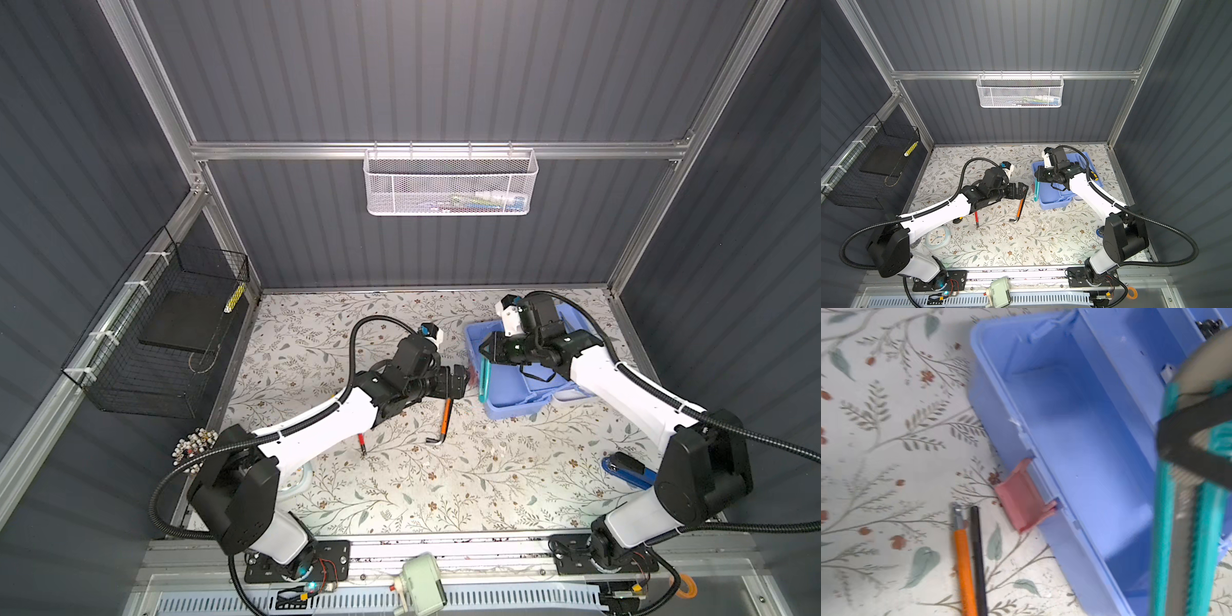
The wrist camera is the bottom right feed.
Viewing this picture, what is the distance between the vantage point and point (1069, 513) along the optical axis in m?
0.22

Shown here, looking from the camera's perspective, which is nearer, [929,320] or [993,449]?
[993,449]

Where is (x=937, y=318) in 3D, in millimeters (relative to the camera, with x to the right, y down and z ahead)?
(-92, -140, 345)

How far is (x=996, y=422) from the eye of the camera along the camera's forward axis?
278 mm

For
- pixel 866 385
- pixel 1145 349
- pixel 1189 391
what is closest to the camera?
pixel 1189 391

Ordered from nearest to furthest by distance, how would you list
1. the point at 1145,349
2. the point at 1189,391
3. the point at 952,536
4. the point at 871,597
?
the point at 1189,391
the point at 871,597
the point at 952,536
the point at 1145,349

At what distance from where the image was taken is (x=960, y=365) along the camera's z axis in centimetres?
33.2

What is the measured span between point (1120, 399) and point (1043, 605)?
0.18 metres

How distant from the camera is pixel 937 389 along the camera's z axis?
31.0cm

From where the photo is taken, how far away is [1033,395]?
1.126ft

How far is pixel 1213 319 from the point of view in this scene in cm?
31.5

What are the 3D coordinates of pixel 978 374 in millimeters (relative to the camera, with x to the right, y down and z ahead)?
(-40, -69, 275)

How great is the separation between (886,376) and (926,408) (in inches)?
1.72

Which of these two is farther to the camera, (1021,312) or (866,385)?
(1021,312)

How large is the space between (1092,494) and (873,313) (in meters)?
0.27

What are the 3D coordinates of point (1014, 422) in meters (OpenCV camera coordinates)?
(-0.008, -0.027, 0.236)

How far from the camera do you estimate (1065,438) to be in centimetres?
33.5

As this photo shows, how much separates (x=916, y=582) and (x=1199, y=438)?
21.7 centimetres

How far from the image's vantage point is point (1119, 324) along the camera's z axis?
32.1cm

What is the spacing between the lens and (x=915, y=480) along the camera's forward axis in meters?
0.27

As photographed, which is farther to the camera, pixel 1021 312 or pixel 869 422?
pixel 1021 312

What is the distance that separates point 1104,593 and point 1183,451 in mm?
148

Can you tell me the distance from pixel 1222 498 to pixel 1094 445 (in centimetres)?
22.7
